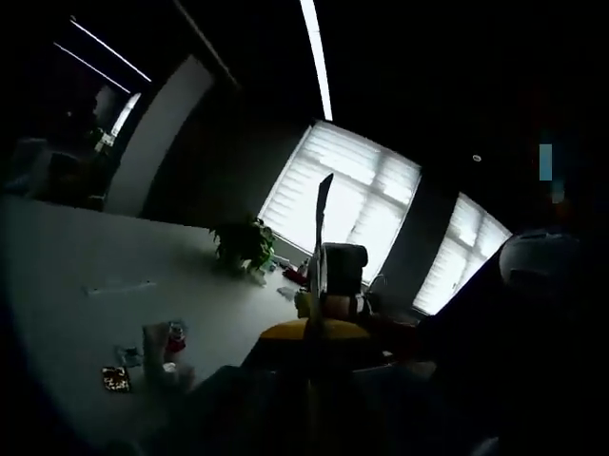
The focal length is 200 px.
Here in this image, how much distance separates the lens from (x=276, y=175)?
2.674 meters

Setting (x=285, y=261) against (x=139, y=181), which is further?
(x=139, y=181)

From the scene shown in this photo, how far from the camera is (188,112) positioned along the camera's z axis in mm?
2228

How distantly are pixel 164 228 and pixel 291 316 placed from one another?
0.957 m

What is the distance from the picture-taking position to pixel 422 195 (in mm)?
2343

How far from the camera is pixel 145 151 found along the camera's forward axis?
6.262 ft

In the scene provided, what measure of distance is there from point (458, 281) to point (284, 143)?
10.480 ft

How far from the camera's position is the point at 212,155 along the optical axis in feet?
9.370

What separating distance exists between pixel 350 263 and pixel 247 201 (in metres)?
2.615

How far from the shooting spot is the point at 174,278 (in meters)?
0.657

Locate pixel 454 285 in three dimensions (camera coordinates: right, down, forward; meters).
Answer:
(2.060, 0.813, 2.189)

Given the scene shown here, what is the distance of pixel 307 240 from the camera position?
260.9 cm

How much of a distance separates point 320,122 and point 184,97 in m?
2.090

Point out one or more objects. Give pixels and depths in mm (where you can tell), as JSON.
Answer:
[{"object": "leafy green potted plant", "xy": [244, 244], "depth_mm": 1072}, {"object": "white table", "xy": [67, 275]}, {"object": "ceiling light strip", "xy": [317, 57], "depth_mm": 1292}]

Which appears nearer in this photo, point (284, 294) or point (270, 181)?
point (284, 294)

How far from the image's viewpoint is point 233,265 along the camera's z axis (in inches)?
43.07

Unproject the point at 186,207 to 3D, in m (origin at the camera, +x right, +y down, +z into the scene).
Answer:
(-2.003, -0.333, 2.852)

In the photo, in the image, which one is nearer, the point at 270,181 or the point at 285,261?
the point at 285,261
